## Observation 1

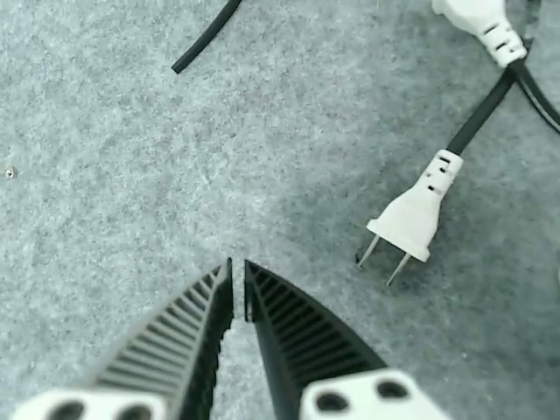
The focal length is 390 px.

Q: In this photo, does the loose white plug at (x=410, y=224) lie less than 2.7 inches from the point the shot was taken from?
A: No
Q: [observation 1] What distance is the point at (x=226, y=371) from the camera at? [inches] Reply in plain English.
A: I'd say 6.1 inches.
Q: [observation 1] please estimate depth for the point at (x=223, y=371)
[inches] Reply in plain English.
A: It's about 6.2 inches away.
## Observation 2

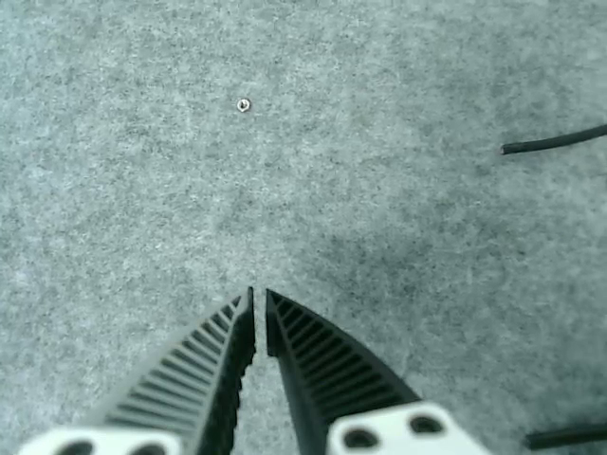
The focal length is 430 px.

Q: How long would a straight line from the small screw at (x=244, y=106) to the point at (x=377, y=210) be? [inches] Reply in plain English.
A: About 2.9 inches.
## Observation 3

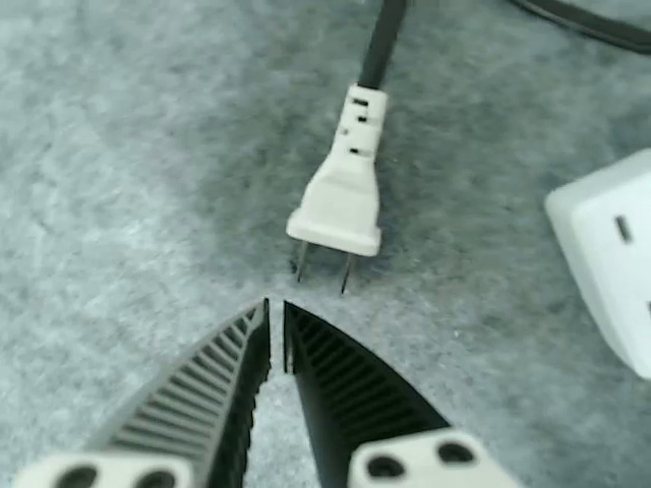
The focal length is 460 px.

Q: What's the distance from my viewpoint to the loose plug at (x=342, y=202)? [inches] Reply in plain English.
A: Close to 4.3 inches.
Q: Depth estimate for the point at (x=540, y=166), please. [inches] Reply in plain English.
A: 4.4 inches from the camera.
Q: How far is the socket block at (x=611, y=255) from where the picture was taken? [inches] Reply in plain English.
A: It's 4.4 inches away.
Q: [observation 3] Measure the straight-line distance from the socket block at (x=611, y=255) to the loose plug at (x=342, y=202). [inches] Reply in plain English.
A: 2.6 inches or so.
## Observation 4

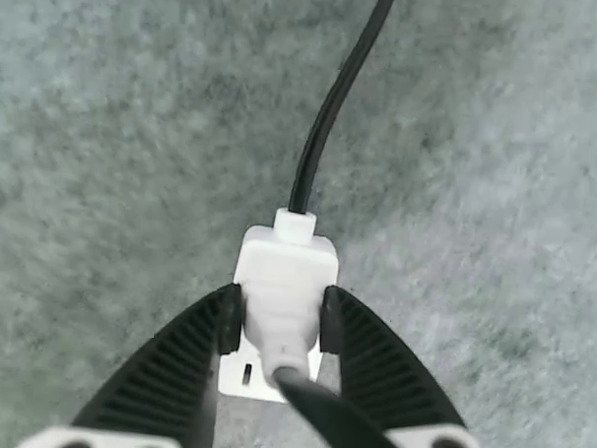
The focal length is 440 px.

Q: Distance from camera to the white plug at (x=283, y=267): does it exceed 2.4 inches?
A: Yes
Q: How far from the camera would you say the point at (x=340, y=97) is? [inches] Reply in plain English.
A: Roughly 4.6 inches.
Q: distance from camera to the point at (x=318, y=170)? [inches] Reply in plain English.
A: Roughly 4.9 inches.
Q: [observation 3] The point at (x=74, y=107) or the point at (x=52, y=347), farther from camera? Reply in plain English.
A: Looks like the point at (x=52, y=347).
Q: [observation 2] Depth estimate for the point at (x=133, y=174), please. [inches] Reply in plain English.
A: I'd say 7.2 inches.
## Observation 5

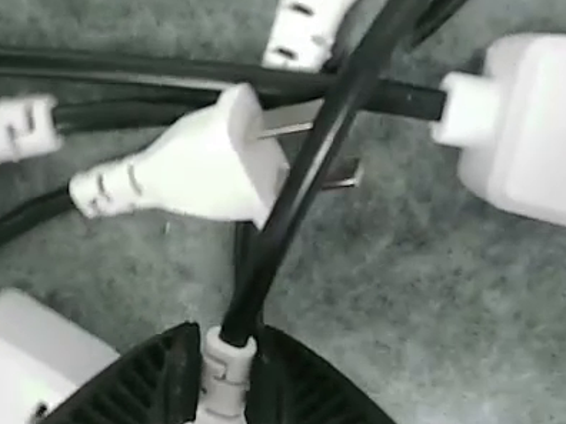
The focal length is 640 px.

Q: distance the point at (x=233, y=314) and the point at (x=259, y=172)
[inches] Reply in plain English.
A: ~1.0 inches
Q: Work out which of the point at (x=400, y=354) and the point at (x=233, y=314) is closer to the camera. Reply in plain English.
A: The point at (x=233, y=314) sits closer.
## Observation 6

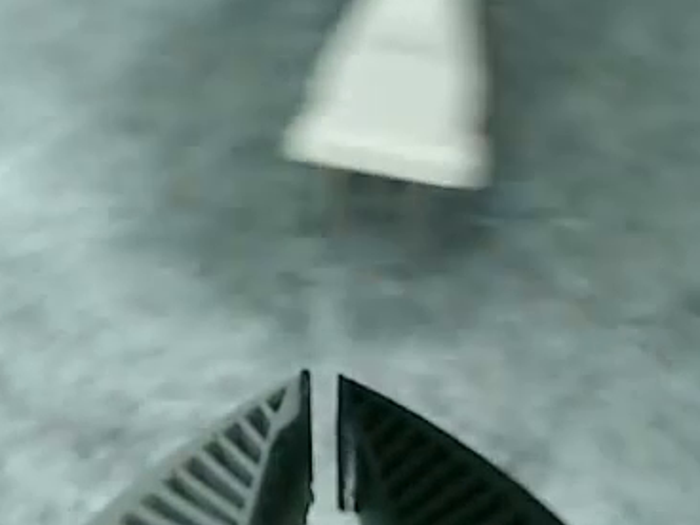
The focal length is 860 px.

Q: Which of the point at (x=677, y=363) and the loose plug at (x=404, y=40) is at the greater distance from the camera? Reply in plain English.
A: The point at (x=677, y=363) lies farther out.
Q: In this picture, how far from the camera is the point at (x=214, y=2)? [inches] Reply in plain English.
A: It's roughly 4.4 inches from the lens.
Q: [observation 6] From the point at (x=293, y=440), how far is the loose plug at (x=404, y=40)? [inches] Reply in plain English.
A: Looks like 2.0 inches.
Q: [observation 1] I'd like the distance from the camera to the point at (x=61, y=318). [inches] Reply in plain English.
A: It's about 7.0 inches away.
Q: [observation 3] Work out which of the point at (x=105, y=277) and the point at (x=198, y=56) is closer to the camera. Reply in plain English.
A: The point at (x=198, y=56) sits closer.
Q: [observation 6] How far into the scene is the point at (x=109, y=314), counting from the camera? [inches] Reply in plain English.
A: Close to 5.1 inches.
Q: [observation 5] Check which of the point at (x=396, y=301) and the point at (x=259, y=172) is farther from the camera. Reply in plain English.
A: The point at (x=396, y=301) sits farther back.
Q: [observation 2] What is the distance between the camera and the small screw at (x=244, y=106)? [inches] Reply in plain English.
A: It's roughly 7.3 inches from the lens.
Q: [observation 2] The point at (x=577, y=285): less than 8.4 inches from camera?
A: Yes
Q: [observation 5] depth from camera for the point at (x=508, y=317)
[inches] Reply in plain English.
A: Approximately 5.2 inches.
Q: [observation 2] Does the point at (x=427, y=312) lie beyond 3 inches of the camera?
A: Yes
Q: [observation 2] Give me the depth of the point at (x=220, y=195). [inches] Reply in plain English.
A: 7.1 inches or so.
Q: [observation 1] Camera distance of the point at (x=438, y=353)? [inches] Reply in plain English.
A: The camera is 5.3 inches from the point at (x=438, y=353).
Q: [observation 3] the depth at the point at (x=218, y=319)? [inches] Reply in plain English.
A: Roughly 5.2 inches from the viewpoint.
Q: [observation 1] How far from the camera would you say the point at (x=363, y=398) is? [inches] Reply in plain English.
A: It's 2.7 inches away.
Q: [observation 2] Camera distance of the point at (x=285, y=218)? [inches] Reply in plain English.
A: 6.9 inches or so.
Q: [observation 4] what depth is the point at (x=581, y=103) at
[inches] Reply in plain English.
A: Its depth is about 4.7 inches.
